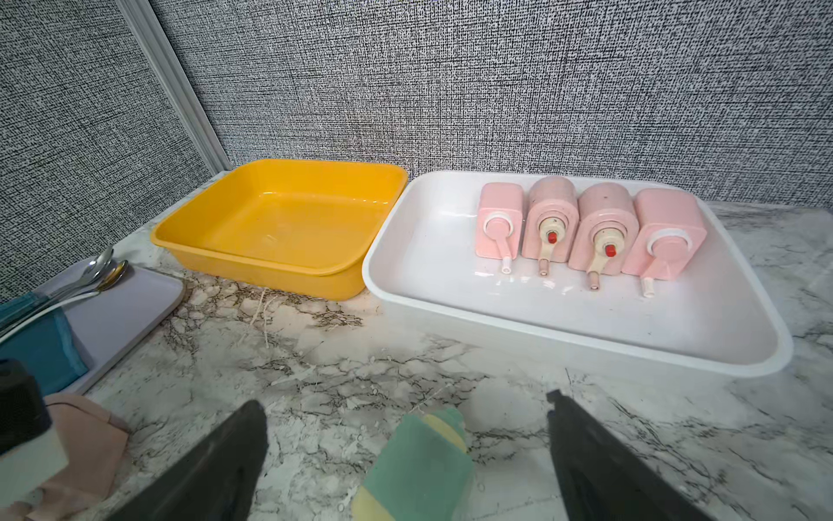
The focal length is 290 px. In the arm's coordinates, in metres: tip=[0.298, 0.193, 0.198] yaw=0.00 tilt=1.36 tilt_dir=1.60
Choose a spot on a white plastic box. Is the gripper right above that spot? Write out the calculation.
White plastic box: pixel (585, 349)
Spot straight below the gripper: (433, 513)
Error right in the image ≈ 0.133 m
Error up in the image ≈ 0.102 m
Image right, in the arm's axes = (cos(yaw), sin(yaw)) = (cos(0.00), sin(0.00)) = (1.000, 0.000)
Image up, in the arm's axes = (-sin(yaw), cos(yaw)) = (0.000, 1.000)
Move = error right · image right + error up · image up = 0.133 · (1.000, 0.000) + 0.102 · (0.000, 1.000) = (0.133, 0.102) m
Goal = tip + move = (0.298, 0.193) + (0.133, 0.102) = (0.431, 0.295) m
Distance to move = √(0.133² + 0.102²) = 0.168 m
Lined up (within 0.02 m)? 0.168 ≥ 0.02, so no
